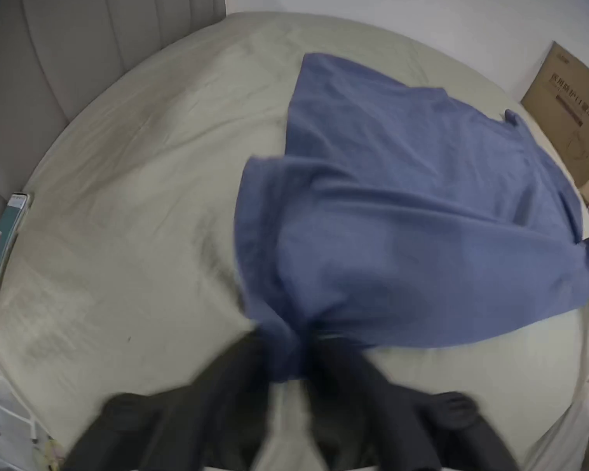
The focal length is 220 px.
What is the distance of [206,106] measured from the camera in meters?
0.19

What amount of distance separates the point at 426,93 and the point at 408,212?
0.861ft

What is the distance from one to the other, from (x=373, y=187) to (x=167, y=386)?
0.19 metres

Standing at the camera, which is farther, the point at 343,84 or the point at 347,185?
the point at 343,84

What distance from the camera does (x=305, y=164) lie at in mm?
166

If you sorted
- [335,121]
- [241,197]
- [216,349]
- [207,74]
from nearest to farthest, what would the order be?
[216,349] → [241,197] → [335,121] → [207,74]

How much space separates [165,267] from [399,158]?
204 mm

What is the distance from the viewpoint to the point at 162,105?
194 mm

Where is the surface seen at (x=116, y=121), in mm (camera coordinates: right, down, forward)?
(-209, -134, 181)

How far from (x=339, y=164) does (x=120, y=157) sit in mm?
199

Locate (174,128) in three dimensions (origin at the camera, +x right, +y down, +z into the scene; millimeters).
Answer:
(-114, -103, 175)

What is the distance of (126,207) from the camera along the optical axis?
0.437 ft

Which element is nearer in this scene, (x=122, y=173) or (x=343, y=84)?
(x=122, y=173)

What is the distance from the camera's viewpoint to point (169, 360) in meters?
0.10

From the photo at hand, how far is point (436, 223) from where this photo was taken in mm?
156

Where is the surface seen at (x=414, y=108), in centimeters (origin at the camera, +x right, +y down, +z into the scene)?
(15.9, -16.5, 23.2)

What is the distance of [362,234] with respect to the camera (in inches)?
5.92

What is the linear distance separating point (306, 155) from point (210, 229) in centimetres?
9.4

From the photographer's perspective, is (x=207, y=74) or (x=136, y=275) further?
(x=207, y=74)

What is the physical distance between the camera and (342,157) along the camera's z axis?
0.17 meters

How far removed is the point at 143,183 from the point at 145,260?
67mm

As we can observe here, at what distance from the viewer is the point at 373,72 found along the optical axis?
27.2 cm

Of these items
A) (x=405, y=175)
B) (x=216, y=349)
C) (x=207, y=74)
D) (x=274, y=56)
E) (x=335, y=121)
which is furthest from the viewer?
(x=274, y=56)
